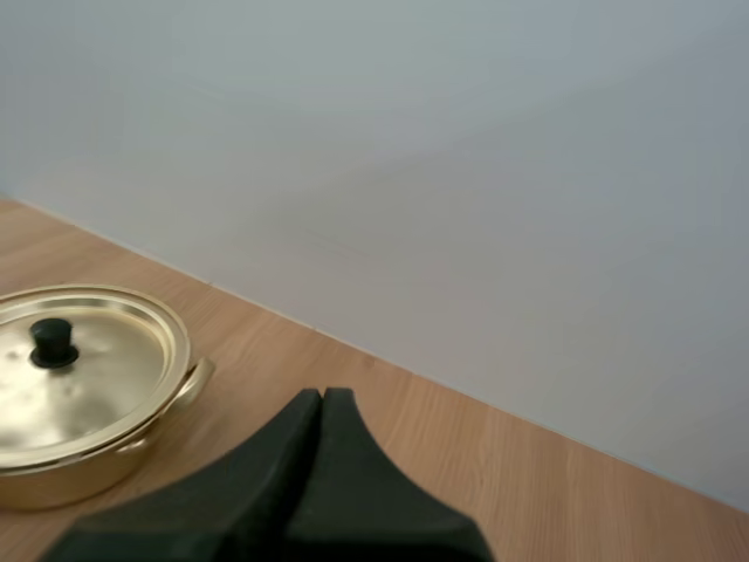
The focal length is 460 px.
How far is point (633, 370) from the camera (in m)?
0.393
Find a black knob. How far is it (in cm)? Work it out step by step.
Location: (53, 342)
Edges: (54, 319), (54, 369)
Size in the image = 369 − 319 = 50 px
Real size ≈ 3.3 cm
Depth = focal length × real size ÷ size in the image = 460 × 3.3 ÷ 50 = 30.4 cm
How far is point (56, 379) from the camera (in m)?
0.288
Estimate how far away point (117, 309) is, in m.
0.361
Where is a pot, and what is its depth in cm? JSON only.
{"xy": [70, 474], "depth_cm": 26.6}
